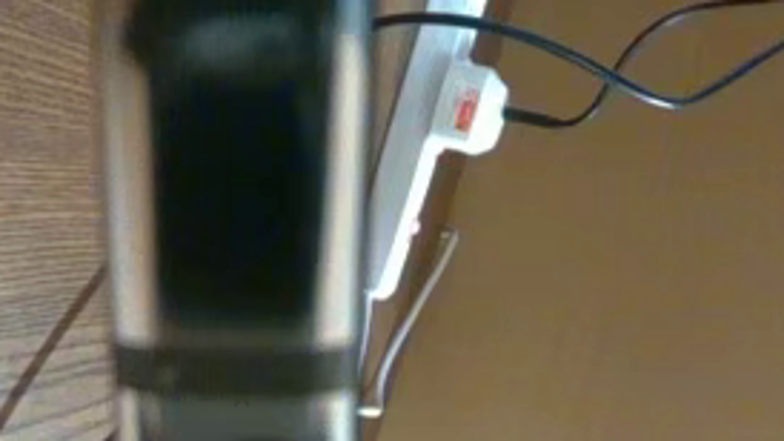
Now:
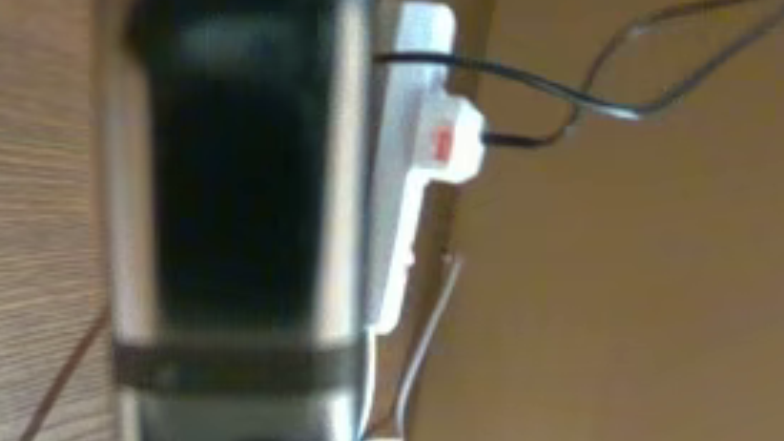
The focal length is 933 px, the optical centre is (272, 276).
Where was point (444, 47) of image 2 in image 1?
[477, 13]
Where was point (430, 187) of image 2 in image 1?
[444, 157]
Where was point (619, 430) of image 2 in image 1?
[598, 423]
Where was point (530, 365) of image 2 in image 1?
[518, 349]
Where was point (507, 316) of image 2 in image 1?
[500, 299]
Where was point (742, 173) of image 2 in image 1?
[751, 180]
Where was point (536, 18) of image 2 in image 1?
[563, 1]
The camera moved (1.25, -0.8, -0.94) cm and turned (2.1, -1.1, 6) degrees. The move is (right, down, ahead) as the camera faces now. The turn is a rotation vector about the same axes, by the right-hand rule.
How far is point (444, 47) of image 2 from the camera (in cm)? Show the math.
Same point in image 1: (477, 13)
Lens distortion: small
Without the rotation = (477, 13) rotated by (-2.1, 1.1, -6) degrees = (467, 28)
Disparity in x = 467 - 444 = 23 px
Pixels from centre = 467 - 272 = 195 px
Depth = (focal length * move right - pixels from centre * move ahead) / disparity = (933 * 1.25 - 195 * (-0.94)) / 23 = (1166.25 - (-183.3)) / 23 = 1349.55 / 23 = 58.7 cm
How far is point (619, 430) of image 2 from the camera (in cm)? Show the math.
Same point in image 1: (598, 423)
Lens distortion: small
Without the rotation = (598, 423) rotated by (-2.1, 1.1, -6) degrees = (636, 423)
Disparity in x = 636 - 619 = 17 px
Pixels from centre = 636 - 272 = 364 px
Depth = (focal length * move right - pixels from centre * move ahead) / disparity = (933 * 1.25 - 364 * (-0.94)) / 17 = (1166.25 - (-342.16)) / 17 = 1508.41 / 17 = 88.7 cm
